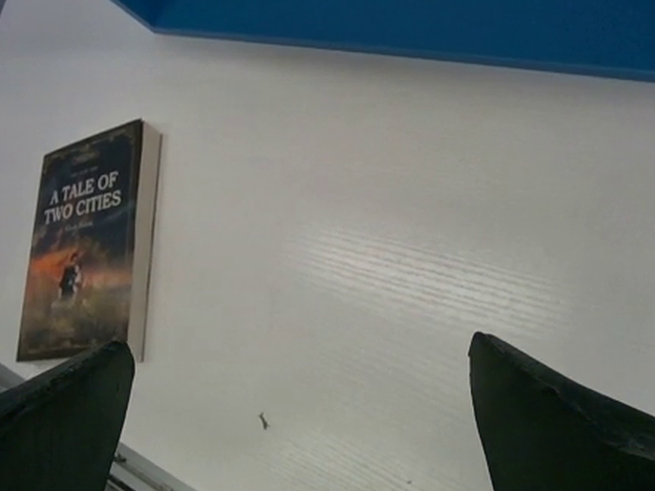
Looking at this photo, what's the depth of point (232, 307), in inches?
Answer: Depth: 17.7in.
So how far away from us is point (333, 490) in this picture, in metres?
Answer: It's about 0.375m away.
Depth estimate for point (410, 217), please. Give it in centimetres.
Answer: Looks like 39.6cm.
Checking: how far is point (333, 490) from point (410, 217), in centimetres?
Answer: I'd say 18.7cm.
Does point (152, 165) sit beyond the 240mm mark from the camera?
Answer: yes
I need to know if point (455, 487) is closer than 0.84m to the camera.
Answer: yes
